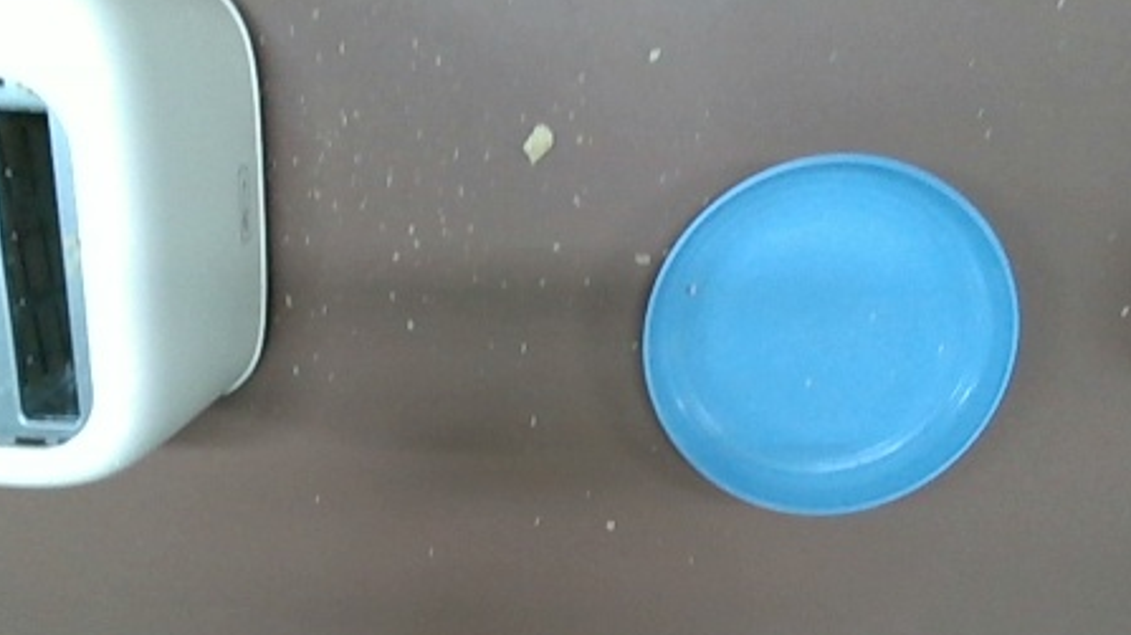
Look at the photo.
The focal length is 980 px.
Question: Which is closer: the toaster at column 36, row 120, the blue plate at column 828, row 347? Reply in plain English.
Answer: Measured from the camera, the closer of the toaster at column 36, row 120 and the blue plate at column 828, row 347 is the toaster.

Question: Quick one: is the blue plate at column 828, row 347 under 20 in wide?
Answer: Yes

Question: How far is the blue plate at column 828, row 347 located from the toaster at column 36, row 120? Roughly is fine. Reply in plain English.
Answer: The vector from the blue plate at column 828, row 347 to the toaster at column 36, row 120 has a length of 40 cm.

